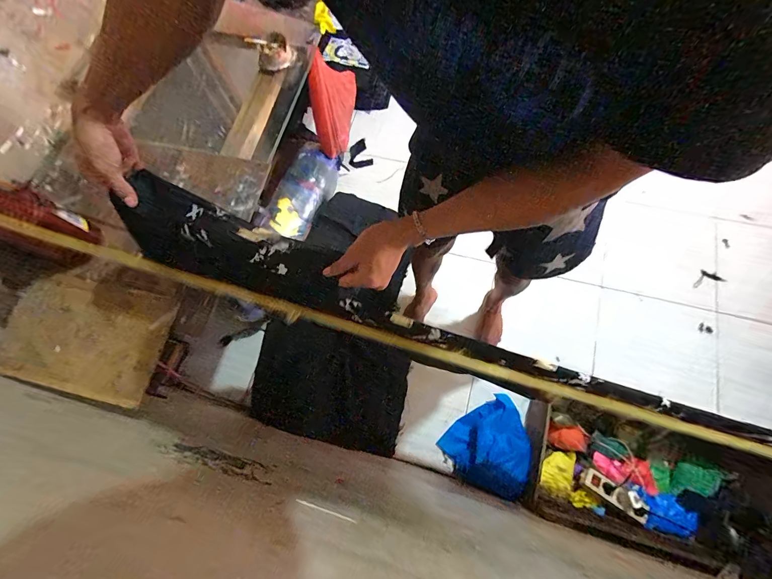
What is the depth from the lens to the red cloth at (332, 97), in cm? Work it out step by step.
Edge pixels: (318, 49), (327, 156)
Physical span across the line of sight ≈ 44.1 cm
Span in the image = √((327 - 318)² + (156 - 49)²) = 107 px
Focal length ≈ 350 px
Depth = focal length · physical span / span in the image = 350 · 44.1 / 107 = 144.3 cm
